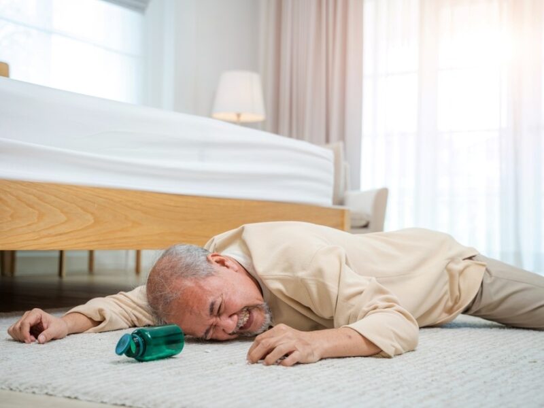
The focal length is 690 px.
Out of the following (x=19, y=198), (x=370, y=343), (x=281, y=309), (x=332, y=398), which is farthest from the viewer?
(x=19, y=198)

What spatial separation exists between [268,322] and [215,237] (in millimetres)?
280

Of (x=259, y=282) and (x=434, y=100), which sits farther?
(x=434, y=100)

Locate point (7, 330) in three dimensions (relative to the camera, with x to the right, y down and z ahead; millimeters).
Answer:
(-577, 276, 1511)

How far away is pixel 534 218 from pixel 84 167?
327cm

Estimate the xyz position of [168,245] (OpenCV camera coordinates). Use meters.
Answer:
(-0.31, 0.12, 2.07)

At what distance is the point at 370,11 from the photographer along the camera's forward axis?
4.96 meters

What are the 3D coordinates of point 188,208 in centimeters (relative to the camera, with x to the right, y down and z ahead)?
(-26, 1, 213)

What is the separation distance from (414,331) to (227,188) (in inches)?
44.1

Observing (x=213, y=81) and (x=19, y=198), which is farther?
(x=213, y=81)

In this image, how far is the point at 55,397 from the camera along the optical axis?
0.92 meters

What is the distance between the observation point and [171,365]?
3.68 feet

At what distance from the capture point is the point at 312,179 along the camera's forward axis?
2631 millimetres

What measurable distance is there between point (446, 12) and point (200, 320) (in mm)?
3950

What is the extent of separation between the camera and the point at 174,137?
2143 millimetres

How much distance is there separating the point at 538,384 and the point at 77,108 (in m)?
1.38

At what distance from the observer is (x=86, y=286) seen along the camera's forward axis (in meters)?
2.95

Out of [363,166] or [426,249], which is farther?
[363,166]

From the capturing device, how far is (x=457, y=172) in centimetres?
457

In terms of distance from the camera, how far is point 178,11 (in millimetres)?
4738

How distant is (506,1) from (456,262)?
133 inches

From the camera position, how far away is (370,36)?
4.97 m

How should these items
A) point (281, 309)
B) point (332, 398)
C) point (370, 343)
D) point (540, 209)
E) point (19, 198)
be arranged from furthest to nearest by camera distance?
point (540, 209)
point (19, 198)
point (281, 309)
point (370, 343)
point (332, 398)
